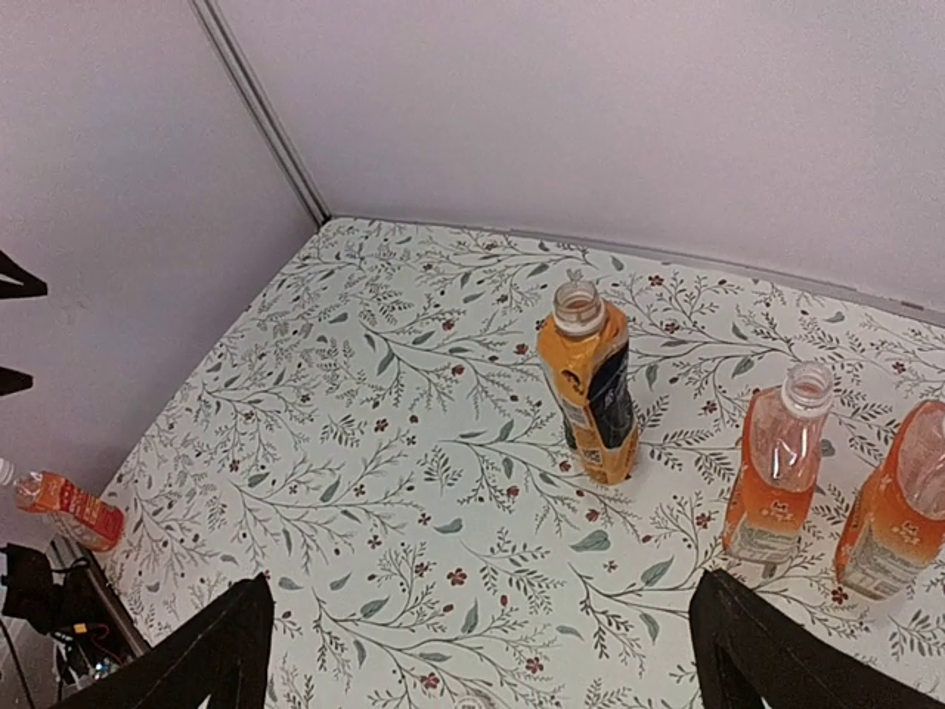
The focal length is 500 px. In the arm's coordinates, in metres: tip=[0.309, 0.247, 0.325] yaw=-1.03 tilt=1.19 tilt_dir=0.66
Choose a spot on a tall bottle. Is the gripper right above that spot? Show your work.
Tall bottle: pixel (894, 532)
Spot straight below the gripper: (598, 684)
Error right in the image ~ 0.200 m
Error up in the image ~ 0.035 m
Image right, in the arm's axes = (cos(yaw), sin(yaw)) = (cos(-1.03), sin(-1.03)) = (0.515, -0.857)
Image up, in the arm's axes = (-sin(yaw), cos(yaw)) = (0.857, 0.515)
Move = error right * image right + error up * image up = 0.200 * (0.515, -0.857) + 0.035 * (0.857, 0.515) = (0.133, -0.153) m
Target = tip + move = (0.309, 0.247) + (0.133, -0.153) = (0.442, 0.094) m
Length of the move = sqrt(0.133**2 + (-0.153)**2) = 0.203 m
Lined up (within 0.02 m)? 0.203 >= 0.02, so no
